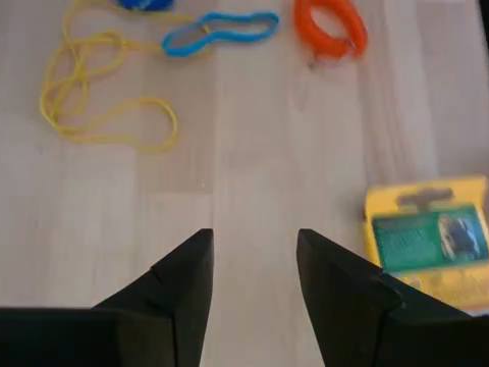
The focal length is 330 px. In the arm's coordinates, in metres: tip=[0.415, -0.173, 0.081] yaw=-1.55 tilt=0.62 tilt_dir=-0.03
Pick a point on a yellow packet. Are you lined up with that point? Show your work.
Yellow packet: at (430, 246)
Where the gripper would land if lowered vertically: (237, 259)
Offset right in the image: about 0.108 m
Offset up in the image: about 0.006 m
Image right, in the arm's axes = (cos(yaw), sin(yaw)) = (cos(-1.55), sin(-1.55)) = (0.021, -1.000)
Image up, in the arm's axes = (-sin(yaw), cos(yaw)) = (1.000, 0.021)
Move = offset right * image right + offset up * image up = 0.108 * (0.021, -1.000) + 0.006 * (1.000, 0.021) = (0.008, -0.108) m
New position = tip + move = (0.415, -0.173) + (0.008, -0.108) = (0.423, -0.281) m
Length of the move = sqrt(0.008^2 + (-0.108)^2) = 0.108 m
Lined up (within 0.02 m)? 0.108 >= 0.02, so no
